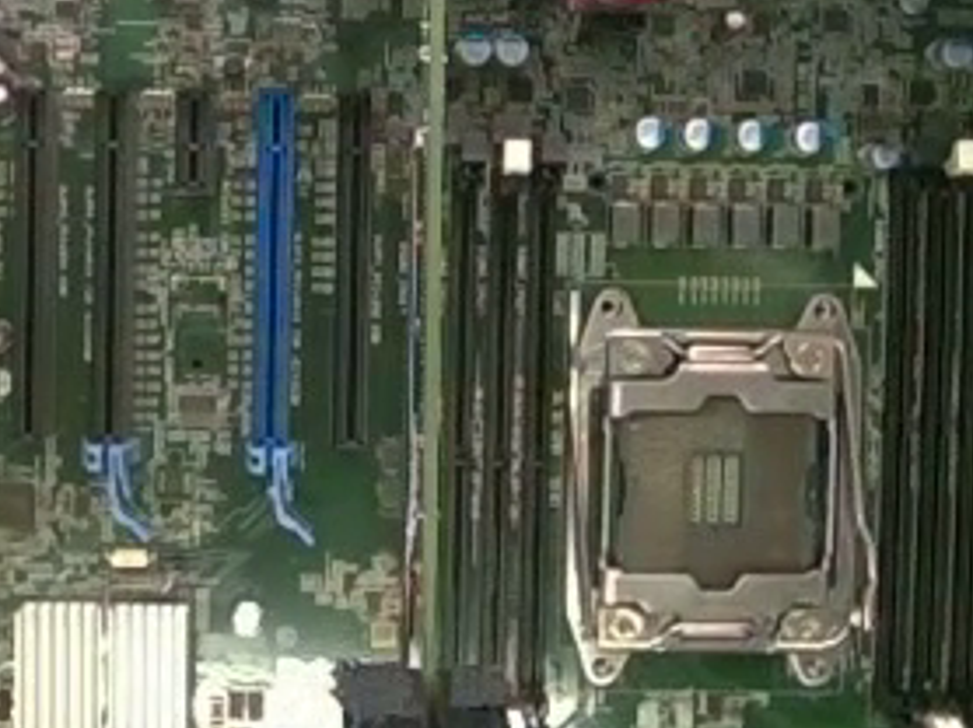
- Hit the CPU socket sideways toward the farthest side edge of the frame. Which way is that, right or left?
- left
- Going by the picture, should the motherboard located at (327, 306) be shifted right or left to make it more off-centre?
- left
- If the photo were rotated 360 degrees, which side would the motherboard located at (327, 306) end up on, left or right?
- left
